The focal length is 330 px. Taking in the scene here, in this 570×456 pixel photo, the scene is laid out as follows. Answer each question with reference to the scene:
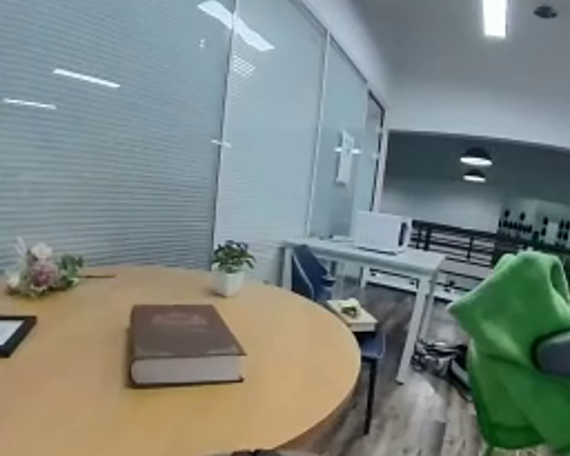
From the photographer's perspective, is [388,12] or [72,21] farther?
[388,12]

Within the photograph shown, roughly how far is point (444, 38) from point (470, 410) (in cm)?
417.5

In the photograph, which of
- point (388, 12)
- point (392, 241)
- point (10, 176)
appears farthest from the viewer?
point (388, 12)

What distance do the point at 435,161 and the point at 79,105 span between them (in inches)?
188.90

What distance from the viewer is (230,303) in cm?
81.0

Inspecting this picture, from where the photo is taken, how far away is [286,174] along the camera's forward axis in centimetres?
230.6

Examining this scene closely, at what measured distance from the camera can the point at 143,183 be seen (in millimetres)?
1291

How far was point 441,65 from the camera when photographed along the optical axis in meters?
4.061

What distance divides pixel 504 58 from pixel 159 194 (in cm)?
443.3

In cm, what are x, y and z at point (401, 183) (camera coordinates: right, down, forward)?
(174.2, -69.3, 501.1)

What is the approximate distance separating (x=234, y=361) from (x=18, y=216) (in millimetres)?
887

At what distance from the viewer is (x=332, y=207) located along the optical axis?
3147mm

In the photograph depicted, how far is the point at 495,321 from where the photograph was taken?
7.83 inches

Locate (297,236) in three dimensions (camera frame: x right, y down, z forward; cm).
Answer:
(9.3, 6.5, 256.3)

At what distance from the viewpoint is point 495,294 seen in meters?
0.201

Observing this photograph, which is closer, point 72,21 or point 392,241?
point 72,21

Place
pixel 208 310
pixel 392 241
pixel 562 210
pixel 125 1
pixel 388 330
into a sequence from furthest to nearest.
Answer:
1. pixel 562 210
2. pixel 388 330
3. pixel 392 241
4. pixel 125 1
5. pixel 208 310

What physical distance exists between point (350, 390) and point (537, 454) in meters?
1.730

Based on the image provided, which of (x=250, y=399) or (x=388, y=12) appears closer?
(x=250, y=399)

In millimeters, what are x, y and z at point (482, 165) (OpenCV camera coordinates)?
(2839, -974, 4628)

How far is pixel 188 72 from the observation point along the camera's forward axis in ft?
4.683

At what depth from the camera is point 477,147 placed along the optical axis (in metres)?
4.628

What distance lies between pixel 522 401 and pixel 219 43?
1.789 meters
